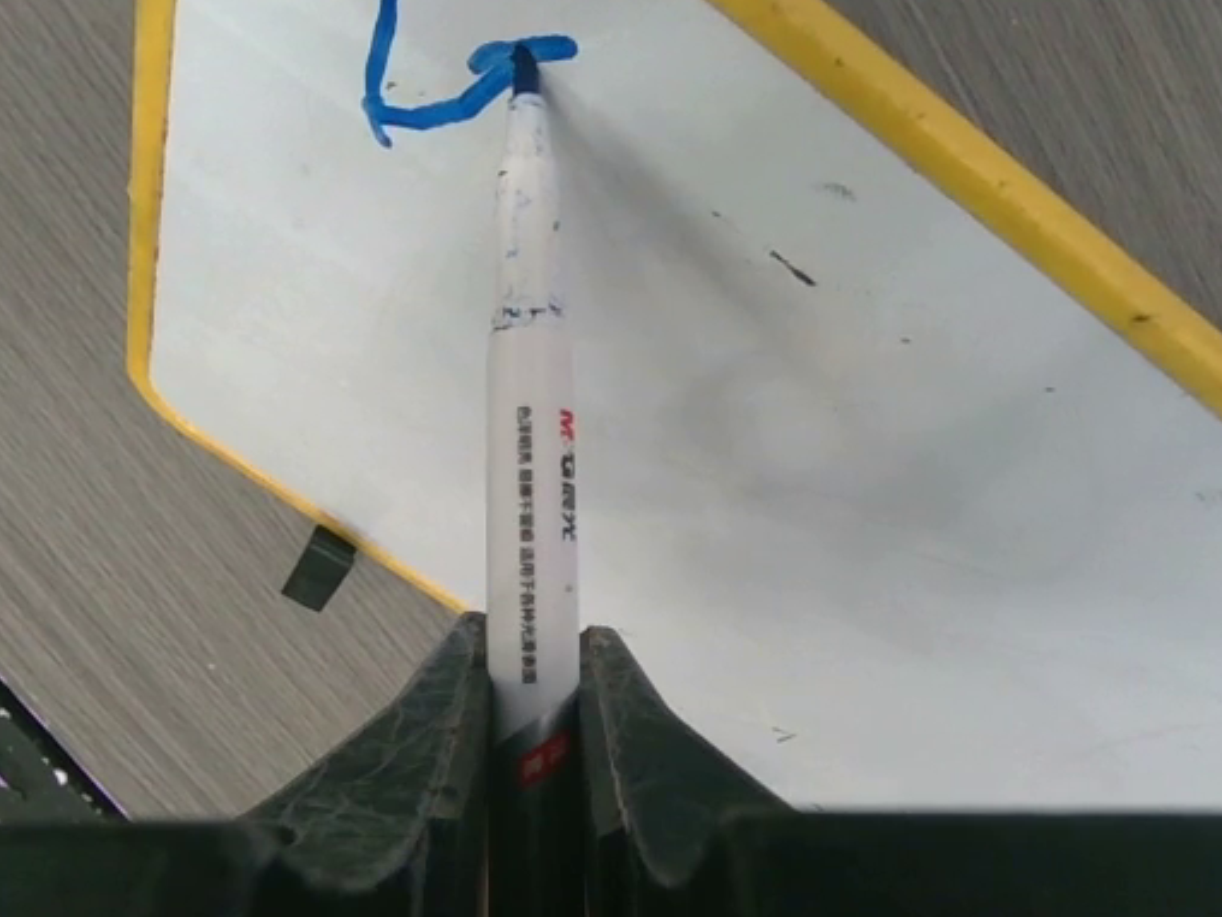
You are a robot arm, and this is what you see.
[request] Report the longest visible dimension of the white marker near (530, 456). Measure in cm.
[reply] 7.8 cm.
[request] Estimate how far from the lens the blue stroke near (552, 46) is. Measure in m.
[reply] 0.121 m.
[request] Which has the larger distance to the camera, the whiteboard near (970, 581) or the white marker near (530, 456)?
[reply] The whiteboard.
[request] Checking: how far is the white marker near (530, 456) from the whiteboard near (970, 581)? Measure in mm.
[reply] 91 mm.
